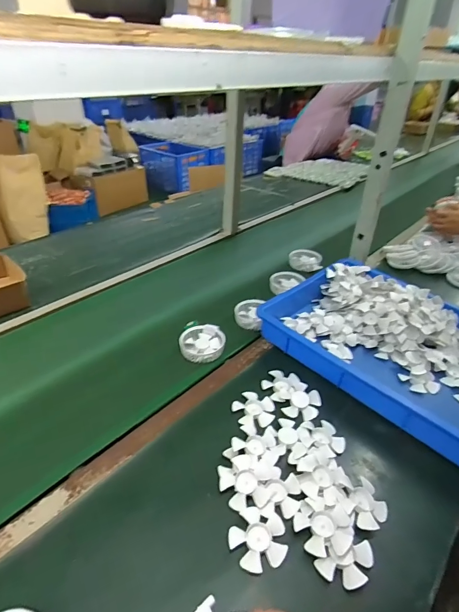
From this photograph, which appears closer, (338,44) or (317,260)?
(338,44)

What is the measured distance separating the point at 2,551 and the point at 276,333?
1.760 feet

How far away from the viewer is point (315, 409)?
0.630m

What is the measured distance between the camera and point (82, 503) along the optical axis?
49.0cm

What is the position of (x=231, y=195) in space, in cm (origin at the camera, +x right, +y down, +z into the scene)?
(0.7, -36.5, 118.4)

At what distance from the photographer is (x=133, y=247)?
1.141 m

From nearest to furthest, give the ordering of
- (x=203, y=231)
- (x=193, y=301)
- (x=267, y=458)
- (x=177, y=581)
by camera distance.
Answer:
(x=177, y=581) → (x=267, y=458) → (x=193, y=301) → (x=203, y=231)

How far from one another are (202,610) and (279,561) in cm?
15.3

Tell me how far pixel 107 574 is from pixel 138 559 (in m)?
0.038

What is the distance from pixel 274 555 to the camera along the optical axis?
0.446 m

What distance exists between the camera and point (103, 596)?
1.385 feet

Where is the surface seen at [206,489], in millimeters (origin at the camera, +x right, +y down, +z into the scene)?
(-32, 261, 511)

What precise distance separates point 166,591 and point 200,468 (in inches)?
5.82

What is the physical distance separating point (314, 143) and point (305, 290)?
1.935 m

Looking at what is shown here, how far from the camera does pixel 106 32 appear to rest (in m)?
0.341

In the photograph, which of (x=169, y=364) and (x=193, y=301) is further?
(x=193, y=301)

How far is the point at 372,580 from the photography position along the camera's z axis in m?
0.430

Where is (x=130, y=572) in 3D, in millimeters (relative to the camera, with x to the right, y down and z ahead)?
(-123, 330, 444)

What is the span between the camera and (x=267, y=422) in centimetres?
60.8

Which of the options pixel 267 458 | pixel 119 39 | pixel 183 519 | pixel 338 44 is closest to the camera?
pixel 119 39

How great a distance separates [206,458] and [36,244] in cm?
87.7

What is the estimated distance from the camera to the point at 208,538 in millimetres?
466
